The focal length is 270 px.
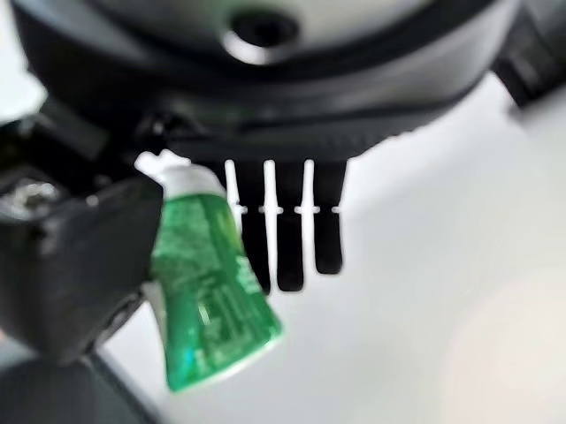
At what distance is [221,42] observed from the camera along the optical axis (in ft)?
0.15

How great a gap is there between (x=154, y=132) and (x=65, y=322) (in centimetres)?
6.2

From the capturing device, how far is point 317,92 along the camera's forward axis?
0.166 ft

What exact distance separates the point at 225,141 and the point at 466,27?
53 mm

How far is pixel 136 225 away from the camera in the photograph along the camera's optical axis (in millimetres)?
67

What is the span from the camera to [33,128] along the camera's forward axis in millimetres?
62

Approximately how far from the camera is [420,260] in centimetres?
47.5

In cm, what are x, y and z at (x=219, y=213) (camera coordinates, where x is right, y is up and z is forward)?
(-2.7, 0.3, 11.7)

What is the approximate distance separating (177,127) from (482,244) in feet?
1.82

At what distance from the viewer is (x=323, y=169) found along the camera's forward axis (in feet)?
0.42

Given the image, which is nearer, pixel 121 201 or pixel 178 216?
pixel 121 201

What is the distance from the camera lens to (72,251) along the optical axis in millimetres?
57

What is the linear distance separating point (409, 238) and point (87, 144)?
512mm

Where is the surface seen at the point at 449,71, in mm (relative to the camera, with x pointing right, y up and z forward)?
(31, 28, 50)

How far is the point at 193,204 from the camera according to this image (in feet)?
0.38

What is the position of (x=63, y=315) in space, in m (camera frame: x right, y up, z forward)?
(-0.056, -0.024, 0.068)

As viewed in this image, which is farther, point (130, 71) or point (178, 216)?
point (178, 216)

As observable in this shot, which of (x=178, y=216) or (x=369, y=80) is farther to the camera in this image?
(x=178, y=216)

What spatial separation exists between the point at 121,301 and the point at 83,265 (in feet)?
0.08

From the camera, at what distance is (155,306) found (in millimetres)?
103

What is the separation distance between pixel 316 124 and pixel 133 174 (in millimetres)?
44
